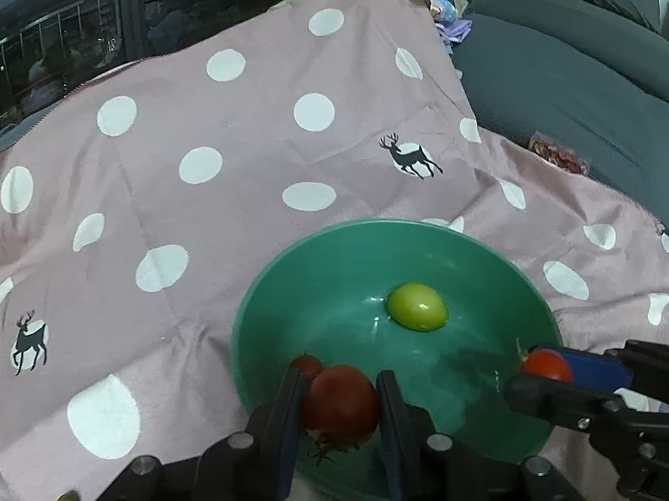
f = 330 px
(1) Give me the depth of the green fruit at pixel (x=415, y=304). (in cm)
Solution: 25.7 centimeters, roughly.
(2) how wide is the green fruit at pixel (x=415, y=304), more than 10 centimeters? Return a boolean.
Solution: False
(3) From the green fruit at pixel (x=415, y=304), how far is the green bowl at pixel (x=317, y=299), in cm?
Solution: That's roughly 7.9 centimeters.
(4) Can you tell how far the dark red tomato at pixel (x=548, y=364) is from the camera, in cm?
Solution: Roughly 12.6 centimeters.
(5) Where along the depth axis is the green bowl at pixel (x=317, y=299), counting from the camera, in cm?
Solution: Its depth is about 26.2 centimeters.
